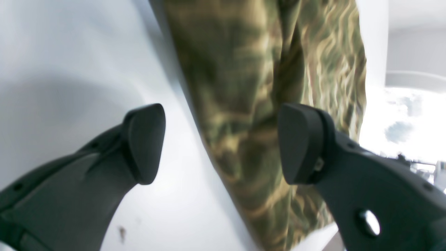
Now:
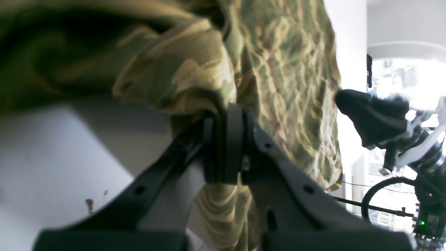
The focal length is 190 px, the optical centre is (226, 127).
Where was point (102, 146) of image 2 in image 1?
hidden
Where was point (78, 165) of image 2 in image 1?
hidden
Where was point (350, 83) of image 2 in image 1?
[372, 109]
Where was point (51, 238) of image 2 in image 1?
on the gripper
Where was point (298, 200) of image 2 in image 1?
on the gripper
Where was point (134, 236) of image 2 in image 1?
on the gripper
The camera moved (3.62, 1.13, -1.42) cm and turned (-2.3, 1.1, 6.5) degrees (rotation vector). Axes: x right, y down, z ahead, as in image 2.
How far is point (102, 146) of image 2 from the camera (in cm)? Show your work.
Same point in image 1: hidden, so can't triangulate
Estimated depth ≈ 13.8 cm
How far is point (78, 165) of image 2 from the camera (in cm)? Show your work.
Same point in image 1: hidden, so can't triangulate
Estimated depth ≈ 13.0 cm
